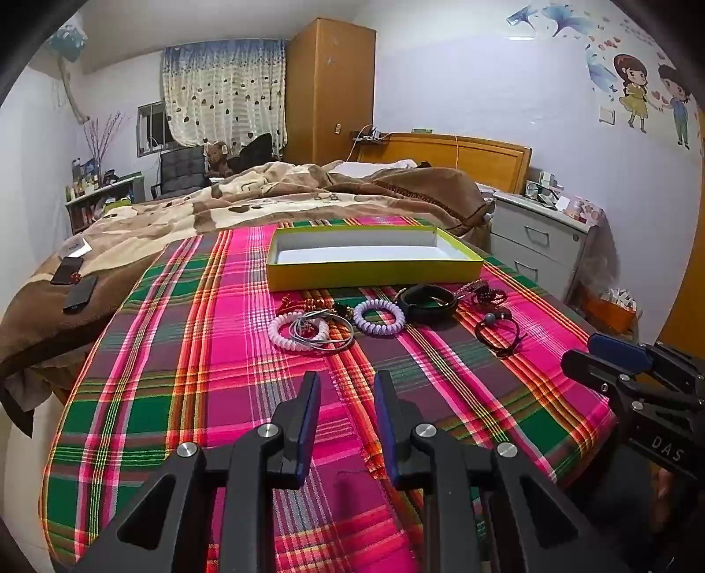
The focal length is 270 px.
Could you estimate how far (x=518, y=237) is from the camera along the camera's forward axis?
849mm

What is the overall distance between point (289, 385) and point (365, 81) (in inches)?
100.46

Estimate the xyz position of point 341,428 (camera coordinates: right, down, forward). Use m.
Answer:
(-0.005, 0.076, 0.161)

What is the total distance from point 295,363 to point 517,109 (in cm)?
165.3

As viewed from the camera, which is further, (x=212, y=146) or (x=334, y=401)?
(x=212, y=146)

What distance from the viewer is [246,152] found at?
217.8 cm

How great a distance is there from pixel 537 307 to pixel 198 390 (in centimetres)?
39.3

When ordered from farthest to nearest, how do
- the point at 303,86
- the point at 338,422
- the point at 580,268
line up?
1. the point at 303,86
2. the point at 580,268
3. the point at 338,422

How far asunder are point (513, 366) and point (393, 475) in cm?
19.6

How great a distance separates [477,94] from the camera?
111.2 cm

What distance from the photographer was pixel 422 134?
1.503m

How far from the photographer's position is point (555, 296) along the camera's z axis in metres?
0.779

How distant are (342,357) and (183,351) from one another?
0.144 metres

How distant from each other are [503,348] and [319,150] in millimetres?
2189

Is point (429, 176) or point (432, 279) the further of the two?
point (429, 176)

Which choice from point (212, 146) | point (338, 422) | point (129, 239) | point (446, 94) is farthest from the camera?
point (212, 146)

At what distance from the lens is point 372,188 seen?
114.6 cm

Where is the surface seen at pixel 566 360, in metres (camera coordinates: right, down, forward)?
(0.134, 0.032, 0.126)

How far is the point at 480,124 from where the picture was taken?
1.191 metres

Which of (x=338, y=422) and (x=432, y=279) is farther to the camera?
(x=432, y=279)

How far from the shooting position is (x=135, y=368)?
0.184 metres

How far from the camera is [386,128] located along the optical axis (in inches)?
72.98

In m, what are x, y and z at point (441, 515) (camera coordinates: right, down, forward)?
(0.021, 0.047, 0.045)
